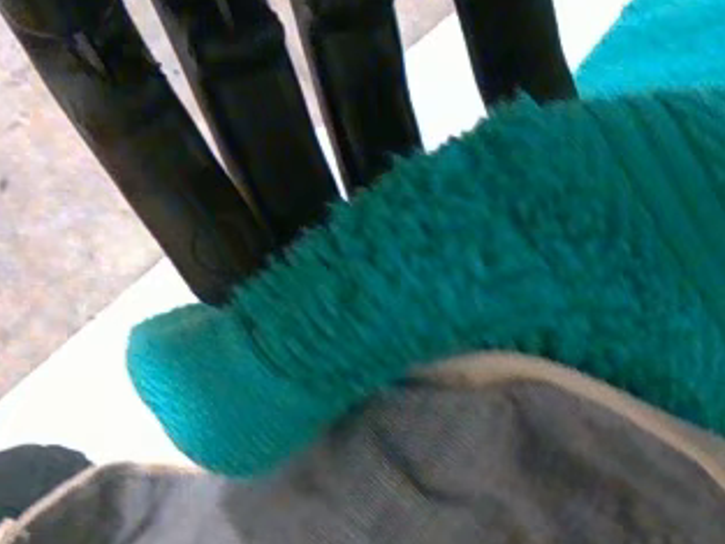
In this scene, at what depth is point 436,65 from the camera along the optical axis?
2.013 feet

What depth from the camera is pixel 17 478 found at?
0.29 meters

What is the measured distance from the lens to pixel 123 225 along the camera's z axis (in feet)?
2.07

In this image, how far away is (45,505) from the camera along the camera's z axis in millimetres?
222
